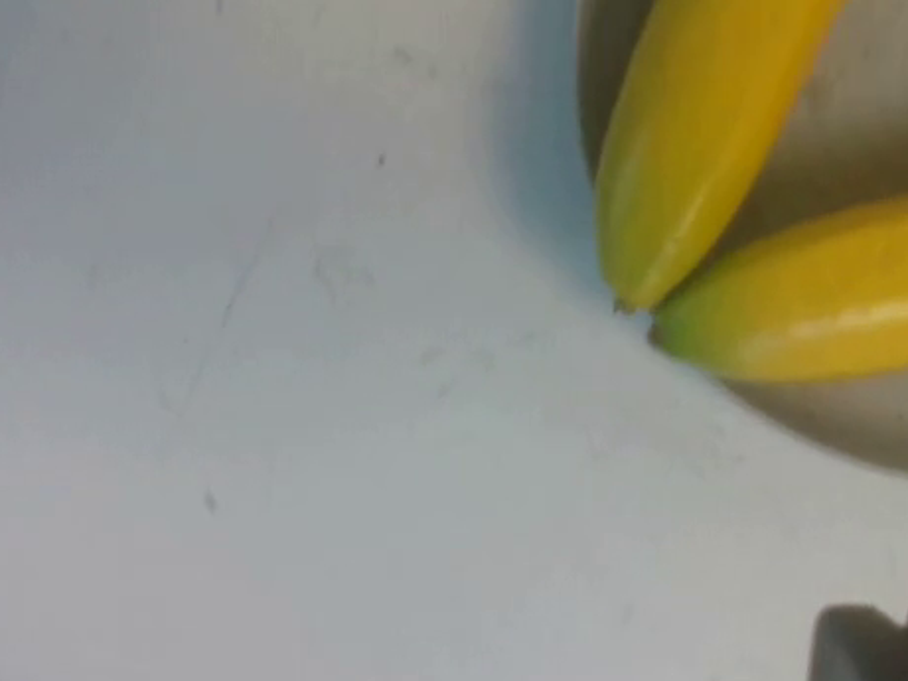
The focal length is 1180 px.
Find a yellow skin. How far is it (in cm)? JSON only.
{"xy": [723, 58], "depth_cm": 24.7}
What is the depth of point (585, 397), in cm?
30.4
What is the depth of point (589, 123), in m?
0.287
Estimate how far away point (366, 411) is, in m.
0.310
